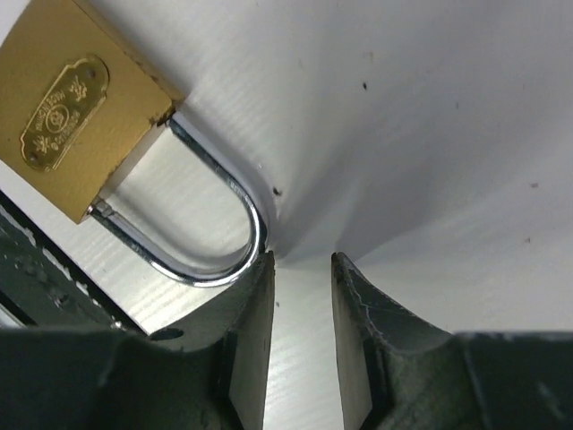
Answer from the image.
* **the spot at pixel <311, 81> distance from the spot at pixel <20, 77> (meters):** 0.10
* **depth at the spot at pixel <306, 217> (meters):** 0.15
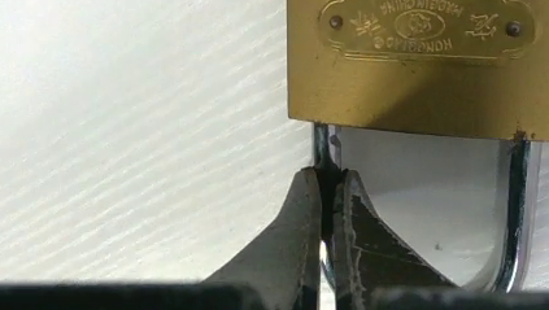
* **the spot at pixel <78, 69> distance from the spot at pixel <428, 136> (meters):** 0.11
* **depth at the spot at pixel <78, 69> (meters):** 0.18
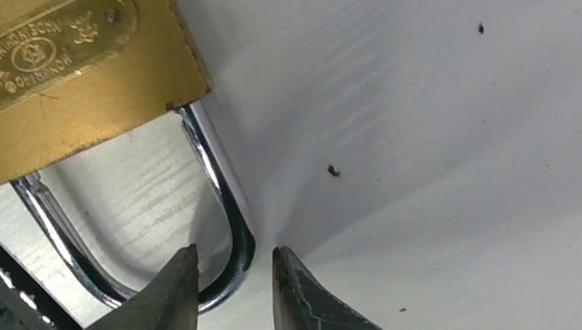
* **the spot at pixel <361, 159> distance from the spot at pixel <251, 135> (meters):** 0.03
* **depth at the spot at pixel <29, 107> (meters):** 0.12
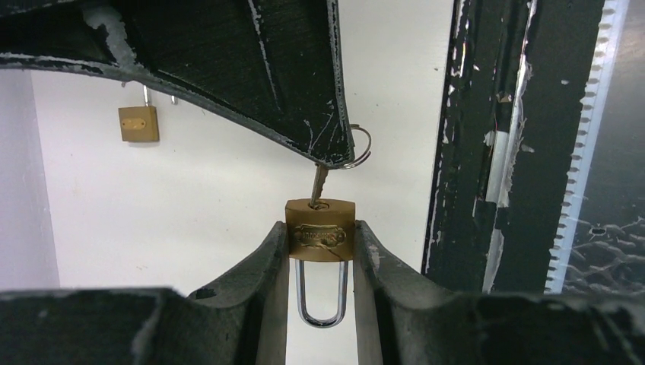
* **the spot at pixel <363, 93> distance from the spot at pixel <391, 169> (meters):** 0.09
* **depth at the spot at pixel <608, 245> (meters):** 0.29
